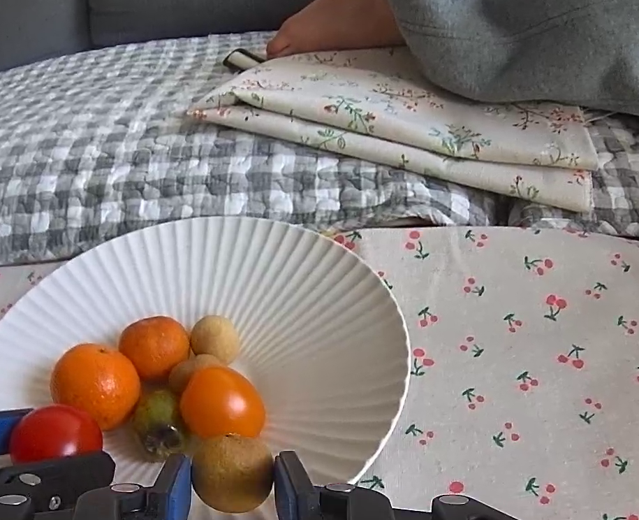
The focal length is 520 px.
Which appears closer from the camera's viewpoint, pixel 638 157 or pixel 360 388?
pixel 360 388

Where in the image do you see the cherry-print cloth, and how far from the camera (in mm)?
(547, 360), 255 mm

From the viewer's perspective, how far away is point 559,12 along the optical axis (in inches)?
13.35

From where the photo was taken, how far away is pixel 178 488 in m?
0.10

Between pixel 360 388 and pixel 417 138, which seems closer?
pixel 360 388

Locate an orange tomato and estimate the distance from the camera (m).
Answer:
(222, 402), 0.209 m

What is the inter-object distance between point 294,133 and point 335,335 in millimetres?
181

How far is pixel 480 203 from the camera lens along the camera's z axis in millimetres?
358

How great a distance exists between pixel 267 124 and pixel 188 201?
0.08 meters

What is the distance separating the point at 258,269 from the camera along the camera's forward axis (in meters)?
0.29

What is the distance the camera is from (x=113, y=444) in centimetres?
22.0

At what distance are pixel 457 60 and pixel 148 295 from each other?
0.30 meters

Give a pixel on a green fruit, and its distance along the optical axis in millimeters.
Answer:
(156,411), 214 millimeters

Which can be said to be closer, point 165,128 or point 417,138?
point 417,138

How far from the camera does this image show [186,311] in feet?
0.95

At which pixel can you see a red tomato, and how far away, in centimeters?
[54,432], 17.0 centimeters

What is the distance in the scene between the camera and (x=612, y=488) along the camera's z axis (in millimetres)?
192

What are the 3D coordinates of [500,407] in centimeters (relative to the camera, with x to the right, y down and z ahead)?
(9.1, 6.8, 23.8)

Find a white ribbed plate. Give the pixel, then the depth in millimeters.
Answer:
(303,291), 278 millimeters

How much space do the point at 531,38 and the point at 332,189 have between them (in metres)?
0.21

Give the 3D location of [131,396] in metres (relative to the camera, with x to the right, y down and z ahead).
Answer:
(-0.085, 0.061, 0.220)

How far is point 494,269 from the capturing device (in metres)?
0.30

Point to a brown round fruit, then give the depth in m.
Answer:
(231, 472), 0.124 m
